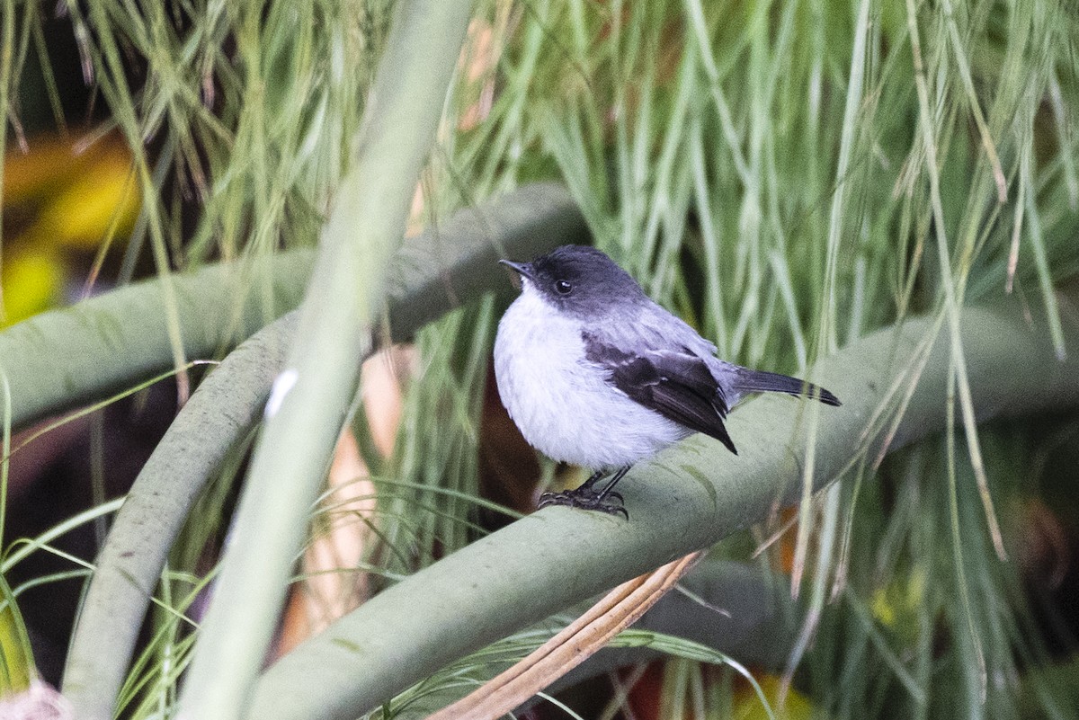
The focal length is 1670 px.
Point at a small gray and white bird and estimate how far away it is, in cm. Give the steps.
Position in the image: (610, 371)
Endpoints: (501, 323), (837, 404)
Size in pixels = √((837 − 501)² + (404 − 323)²) = 346 px
Real size ≈ 8.6 cm
Distance = focal length × real size ÷ size in pixels = 1670 × 8.6 ÷ 346 = 41.5 cm
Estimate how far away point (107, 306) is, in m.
0.389
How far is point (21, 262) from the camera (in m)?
0.572
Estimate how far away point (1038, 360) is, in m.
0.458
